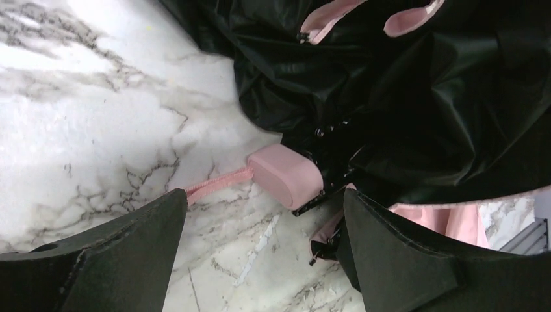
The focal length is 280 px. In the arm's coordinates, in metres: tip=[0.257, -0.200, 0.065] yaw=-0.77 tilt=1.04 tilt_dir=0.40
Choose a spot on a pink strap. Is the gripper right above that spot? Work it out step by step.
Pink strap: at (197, 191)
Spot straight below the gripper: (223, 189)
Gap right in the image ≈ -0.019 m
Gap up in the image ≈ 0.000 m
Image right, in the arm's axes = (cos(yaw), sin(yaw)) = (cos(-0.77), sin(-0.77)) = (0.718, -0.696)
Image up, in the arm's axes = (-sin(yaw), cos(yaw)) = (0.696, 0.718)
Move = gap right * image right + gap up * image up = -0.019 * (0.718, -0.696) + 0.000 * (0.696, 0.718) = (-0.014, 0.013) m
Goal = tip + move = (0.257, -0.200) + (-0.014, 0.013) = (0.243, -0.187) m
Length of the move = sqrt((-0.014)^2 + 0.013^2) = 0.019 m
Lined up (within 0.02 m)? 0.019 < 0.02, so yes
